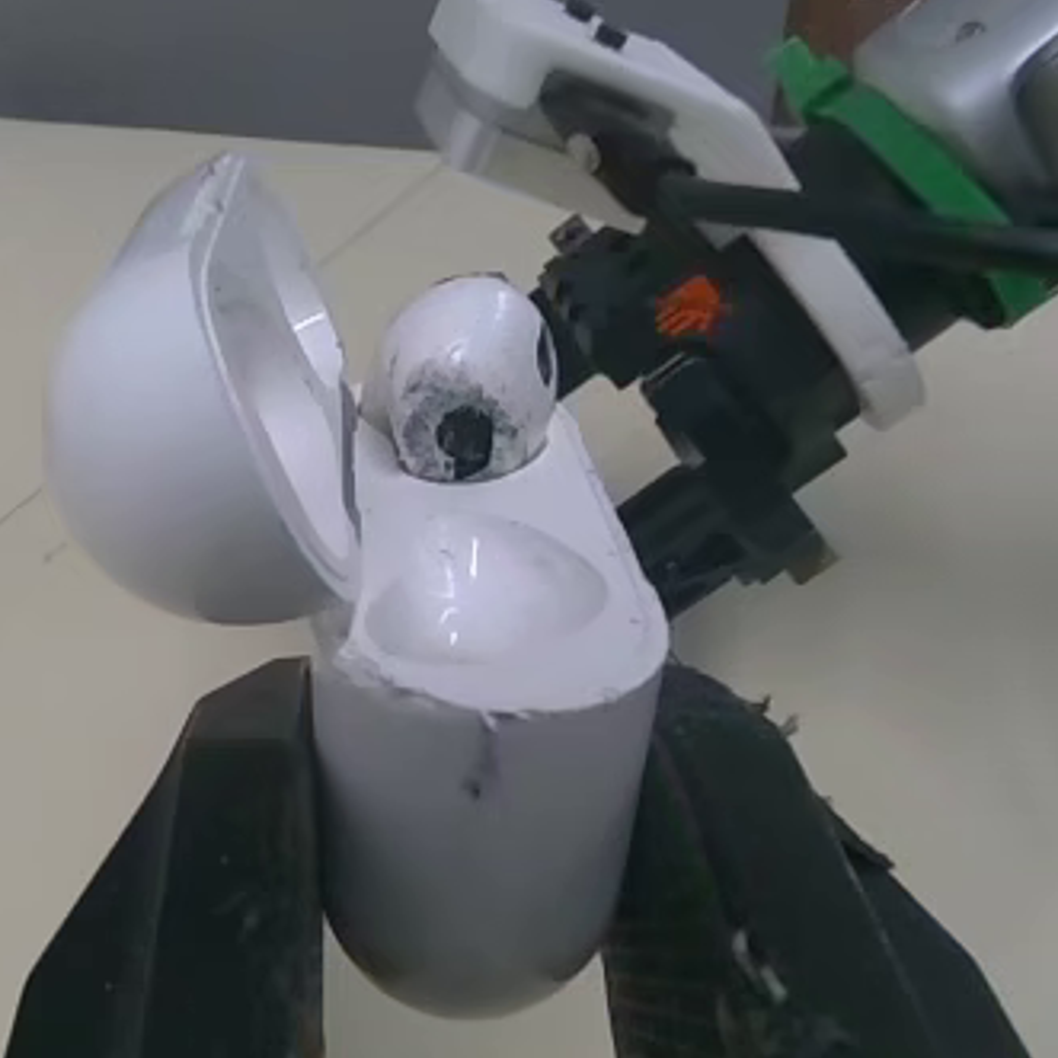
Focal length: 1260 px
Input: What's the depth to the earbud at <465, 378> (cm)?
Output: Approx. 8.2 centimetres
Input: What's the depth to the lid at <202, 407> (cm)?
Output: Approx. 7.0 centimetres
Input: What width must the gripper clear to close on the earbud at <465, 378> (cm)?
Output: Approx. 1.3 centimetres
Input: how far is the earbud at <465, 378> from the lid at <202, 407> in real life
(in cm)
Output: Approx. 2.0 centimetres
